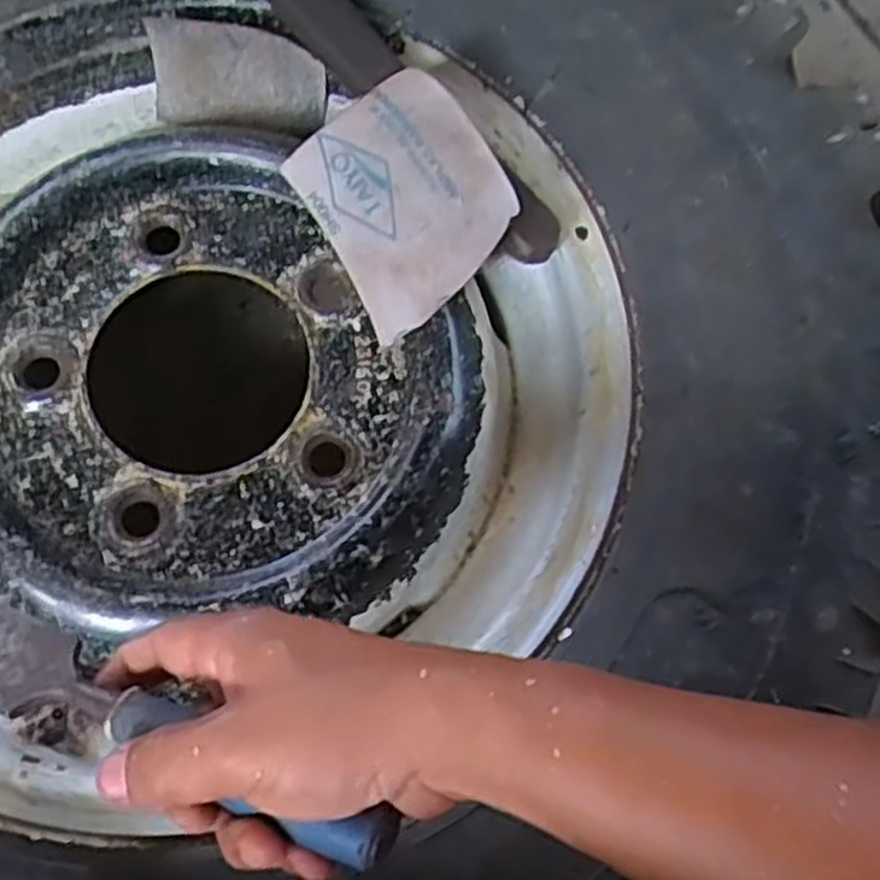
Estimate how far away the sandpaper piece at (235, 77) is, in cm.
52.7
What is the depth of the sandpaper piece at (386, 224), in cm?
46.1
